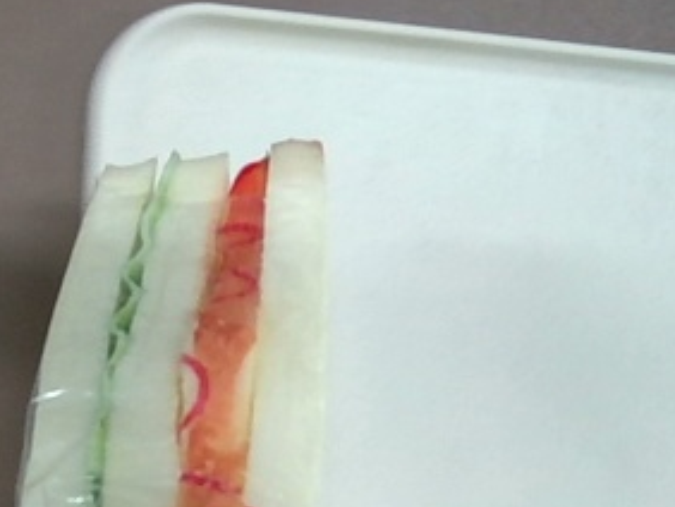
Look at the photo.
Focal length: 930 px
From the camera's viewpoint, the farther of pixel (587, 395) and pixel (61, 467) is pixel (587, 395).
The distance from the camera to pixel (590, 240) is 12.6 in.
The actual distance between pixel (29, 240) and the sandwich at (178, 496) is close to 7.7 in.
In this image, the depth of the sandwich at (178, 496) is roughly 5.0 in.
Of pixel (575, 218) and pixel (309, 261), nearest the camera position is pixel (309, 261).
